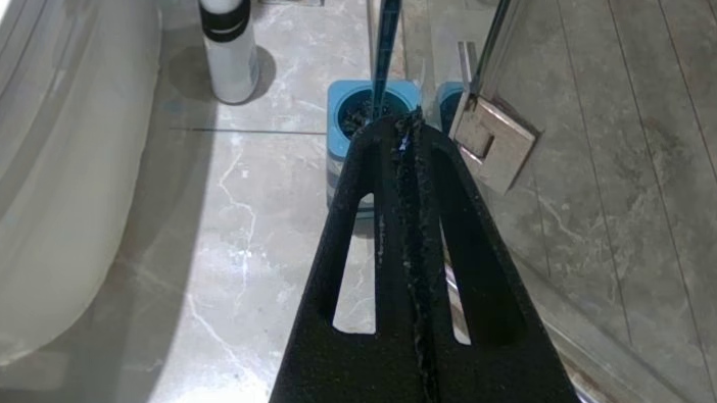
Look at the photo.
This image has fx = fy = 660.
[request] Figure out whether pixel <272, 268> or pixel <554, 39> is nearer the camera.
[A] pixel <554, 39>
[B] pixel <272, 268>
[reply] [A] pixel <554, 39>
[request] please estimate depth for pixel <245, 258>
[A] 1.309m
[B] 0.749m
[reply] [B] 0.749m
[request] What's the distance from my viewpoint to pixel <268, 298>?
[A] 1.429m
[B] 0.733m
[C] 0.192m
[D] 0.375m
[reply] [B] 0.733m
